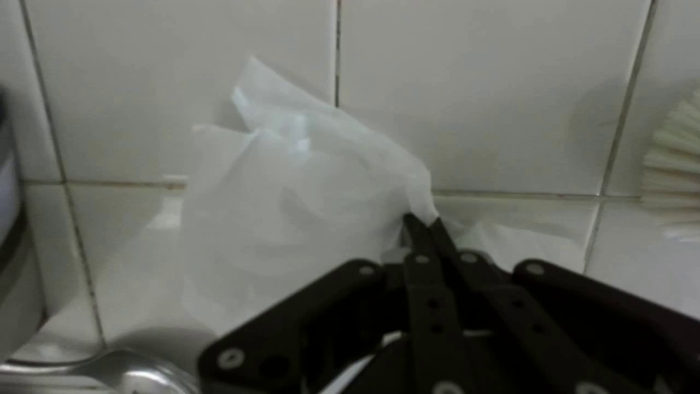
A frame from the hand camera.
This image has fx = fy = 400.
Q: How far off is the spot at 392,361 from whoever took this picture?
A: about 88 millimeters
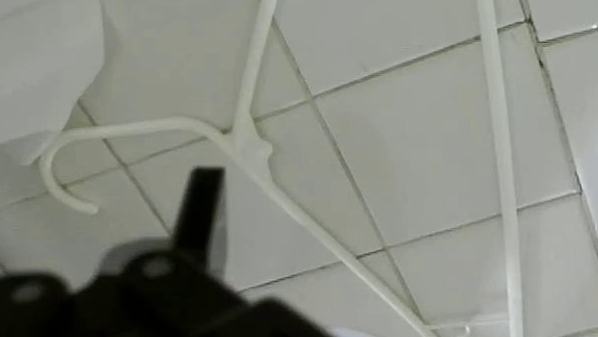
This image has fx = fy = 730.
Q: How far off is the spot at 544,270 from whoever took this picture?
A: about 434 millimeters
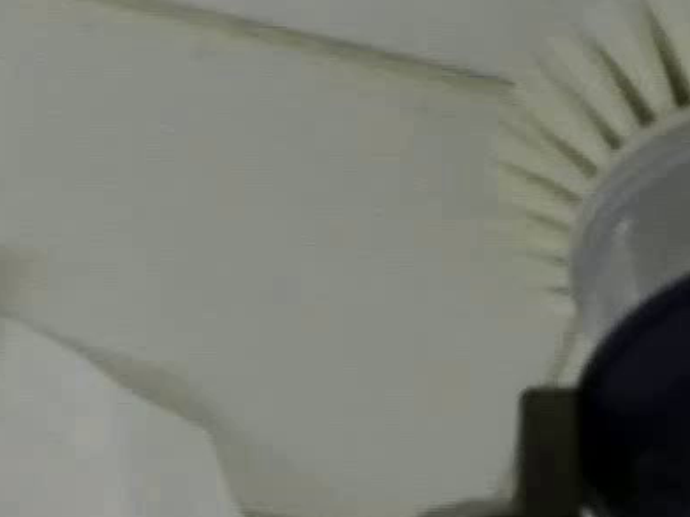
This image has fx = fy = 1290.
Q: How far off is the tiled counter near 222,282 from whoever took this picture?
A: about 231 millimeters
